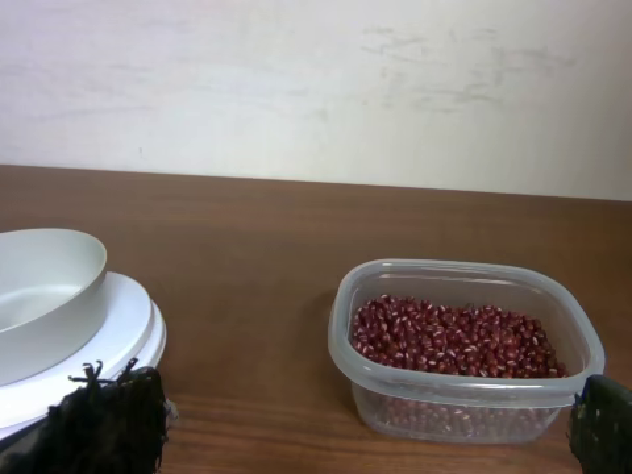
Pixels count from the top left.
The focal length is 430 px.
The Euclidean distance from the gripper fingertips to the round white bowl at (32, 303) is 12.7 inches.
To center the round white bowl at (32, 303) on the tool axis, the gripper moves 9.8 inches to the left and 3.9 inches down.
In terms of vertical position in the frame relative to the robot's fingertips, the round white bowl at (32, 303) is further up.
